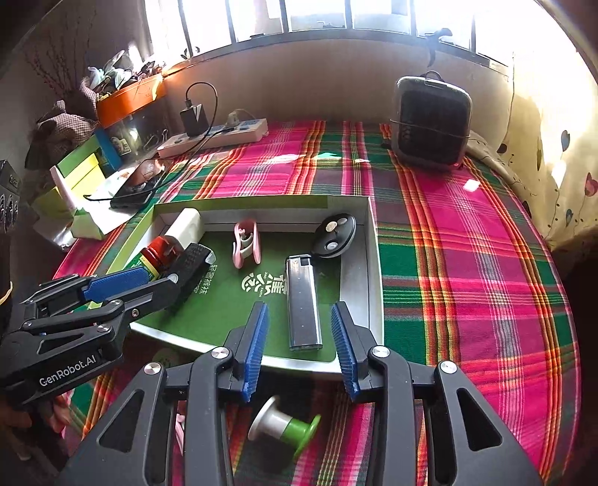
Would the white power strip need a longer hook than the pink clip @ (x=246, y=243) to pull it in to the camera?
Answer:
yes
If the camera faces along -z, as in OpenGL, which would have the larger z coordinate, the white power strip or the spool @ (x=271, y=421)?
Answer:
the spool
